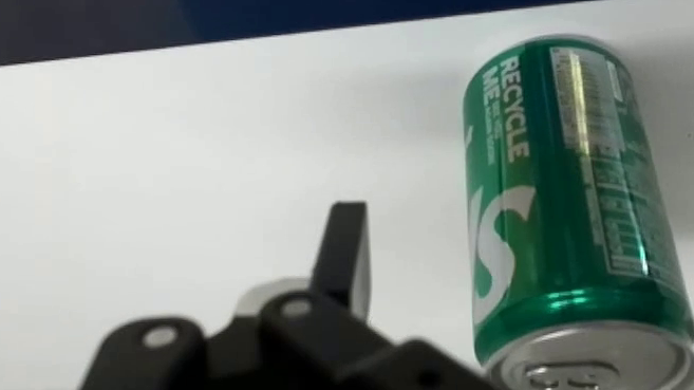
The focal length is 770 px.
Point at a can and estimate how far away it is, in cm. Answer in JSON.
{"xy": [561, 190], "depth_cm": 20.5}
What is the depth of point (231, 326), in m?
0.122
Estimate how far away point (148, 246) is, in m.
0.331
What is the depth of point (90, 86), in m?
0.260
